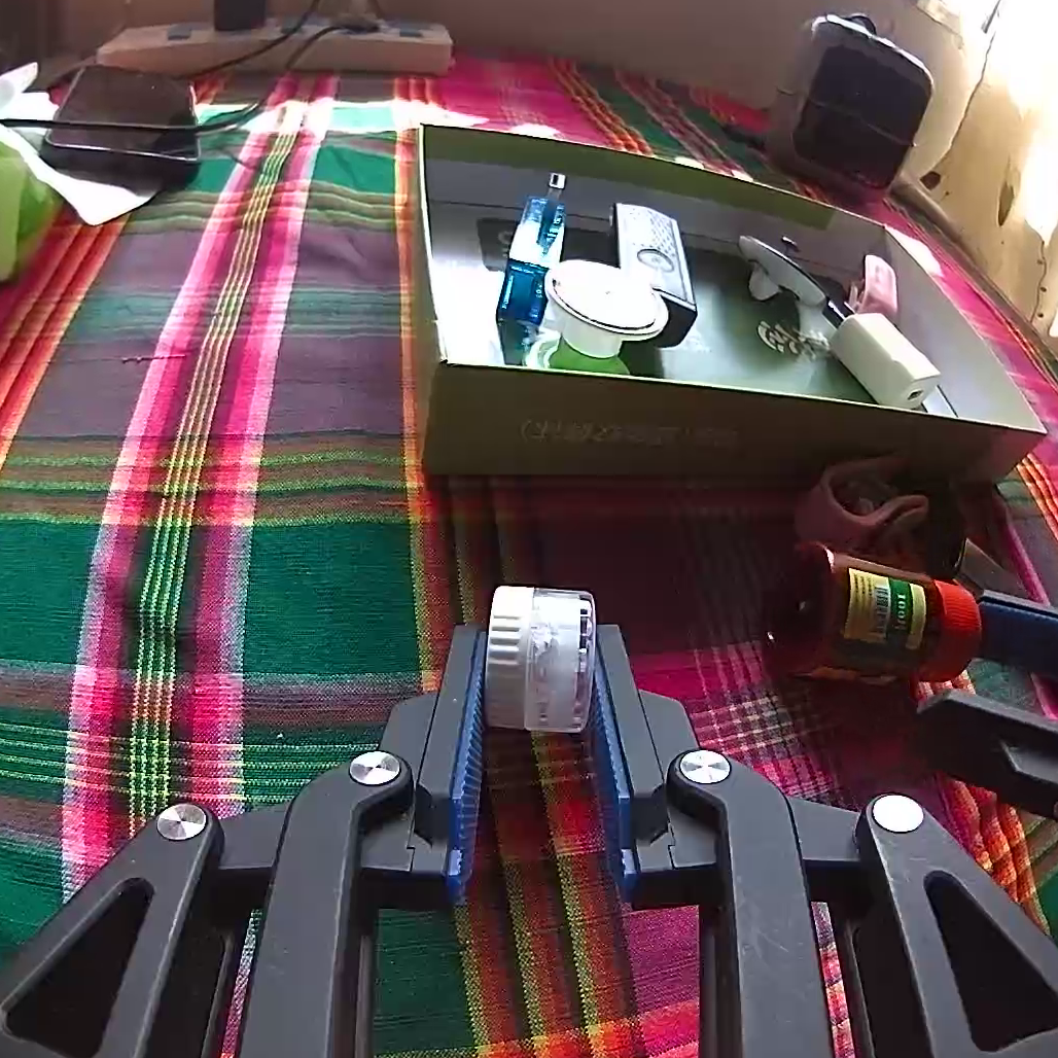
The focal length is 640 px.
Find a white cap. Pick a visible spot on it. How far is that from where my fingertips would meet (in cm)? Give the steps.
Where the fingertips would meet: pixel (528, 648), depth ~ 13.1 cm
White cap: pixel (539, 659), depth ~ 10.5 cm
Forward = object depth - fingertip depth = 10.5 - 13.1 = -2.6 cm
Right of the fingertips ~ 0.2 cm
Down from the fingertips ~ -0.5 cm
Distance = sqrt(forward**2 + right**2 + down**2) = sqrt((-2.6)**2 + 0.2**2 + (-0.5)**2) = 2.7 cm
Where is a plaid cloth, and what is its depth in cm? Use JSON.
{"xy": [120, 607], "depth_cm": 11.5}
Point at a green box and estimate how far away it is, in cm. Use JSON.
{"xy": [686, 432], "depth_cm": 15.6}
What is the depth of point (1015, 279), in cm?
50.1
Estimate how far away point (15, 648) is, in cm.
10.1
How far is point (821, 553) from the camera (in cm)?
13.6
